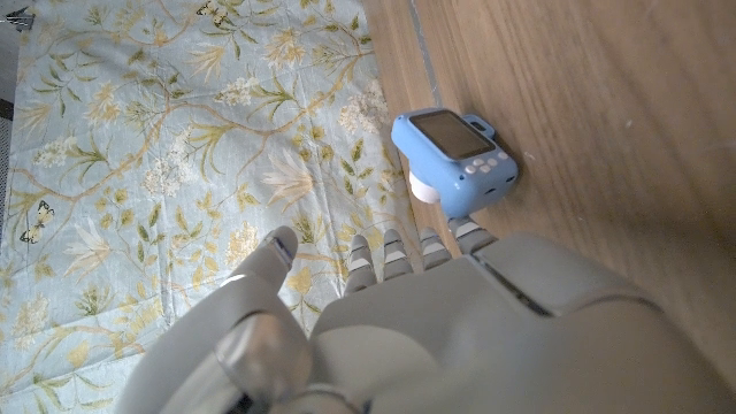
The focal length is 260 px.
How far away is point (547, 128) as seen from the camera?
0.132 metres

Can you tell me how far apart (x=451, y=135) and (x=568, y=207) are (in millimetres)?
73

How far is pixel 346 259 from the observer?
0.456 meters

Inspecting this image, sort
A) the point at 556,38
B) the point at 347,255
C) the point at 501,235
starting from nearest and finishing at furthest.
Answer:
the point at 556,38 < the point at 501,235 < the point at 347,255

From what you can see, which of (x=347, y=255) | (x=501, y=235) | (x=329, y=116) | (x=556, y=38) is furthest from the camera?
(x=329, y=116)

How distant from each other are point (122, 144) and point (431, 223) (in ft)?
2.179

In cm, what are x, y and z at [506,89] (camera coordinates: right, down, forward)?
(8.8, -7.0, 15.7)

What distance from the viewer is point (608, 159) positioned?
0.104 m

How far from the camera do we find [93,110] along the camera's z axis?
22.84 inches

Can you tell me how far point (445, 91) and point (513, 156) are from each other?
0.357 ft

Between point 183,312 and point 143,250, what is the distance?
147 mm

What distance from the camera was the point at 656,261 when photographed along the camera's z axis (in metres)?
0.095

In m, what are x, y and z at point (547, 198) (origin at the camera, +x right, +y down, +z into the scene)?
(0.103, -0.008, 0.142)

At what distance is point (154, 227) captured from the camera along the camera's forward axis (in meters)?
0.509

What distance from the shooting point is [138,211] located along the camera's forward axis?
0.520 meters

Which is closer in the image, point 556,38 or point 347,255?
point 556,38

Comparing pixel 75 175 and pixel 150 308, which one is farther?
pixel 75 175

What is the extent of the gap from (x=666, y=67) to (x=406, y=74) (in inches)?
12.20

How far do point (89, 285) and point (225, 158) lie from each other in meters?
0.341

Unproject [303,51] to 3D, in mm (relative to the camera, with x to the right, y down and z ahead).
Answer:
(-133, -335, 574)

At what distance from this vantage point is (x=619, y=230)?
0.107 metres

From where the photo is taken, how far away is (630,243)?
0.103 meters

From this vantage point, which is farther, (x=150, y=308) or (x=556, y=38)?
(x=150, y=308)
